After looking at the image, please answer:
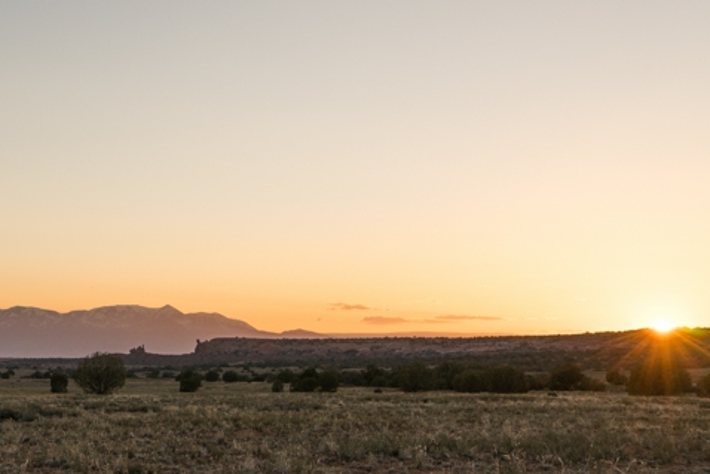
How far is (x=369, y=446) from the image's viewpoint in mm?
17661

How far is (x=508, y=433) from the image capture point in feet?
65.3

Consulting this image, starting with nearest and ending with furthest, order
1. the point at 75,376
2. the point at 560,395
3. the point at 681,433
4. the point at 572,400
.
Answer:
the point at 681,433 < the point at 572,400 < the point at 560,395 < the point at 75,376

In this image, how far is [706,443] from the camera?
19.0 m

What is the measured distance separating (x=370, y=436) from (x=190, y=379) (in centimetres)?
4205

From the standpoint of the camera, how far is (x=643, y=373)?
5208 centimetres

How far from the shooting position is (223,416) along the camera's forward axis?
24.0 m

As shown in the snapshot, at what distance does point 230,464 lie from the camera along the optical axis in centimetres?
1534

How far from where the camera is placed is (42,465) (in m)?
14.9

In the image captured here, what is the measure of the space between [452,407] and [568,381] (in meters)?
32.0

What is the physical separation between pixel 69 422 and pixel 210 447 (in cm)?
754

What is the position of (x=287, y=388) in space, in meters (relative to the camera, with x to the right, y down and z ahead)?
(-6.62, 14.69, 63.75)

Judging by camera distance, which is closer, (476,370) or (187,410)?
(187,410)

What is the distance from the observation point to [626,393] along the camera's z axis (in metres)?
55.5

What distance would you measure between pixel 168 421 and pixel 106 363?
30.0 m

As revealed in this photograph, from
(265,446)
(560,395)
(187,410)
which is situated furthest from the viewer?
(560,395)

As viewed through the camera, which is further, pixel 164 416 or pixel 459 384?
pixel 459 384

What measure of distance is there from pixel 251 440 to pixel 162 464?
424cm

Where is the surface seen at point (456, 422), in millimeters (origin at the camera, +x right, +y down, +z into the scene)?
(3594, 6665, 24114)

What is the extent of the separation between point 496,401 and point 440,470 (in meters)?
20.6

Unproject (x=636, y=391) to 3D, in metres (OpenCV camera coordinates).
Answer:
(20.90, 11.57, 51.31)

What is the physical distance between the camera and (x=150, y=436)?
19.8 m

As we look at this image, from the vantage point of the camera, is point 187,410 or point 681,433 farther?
point 187,410
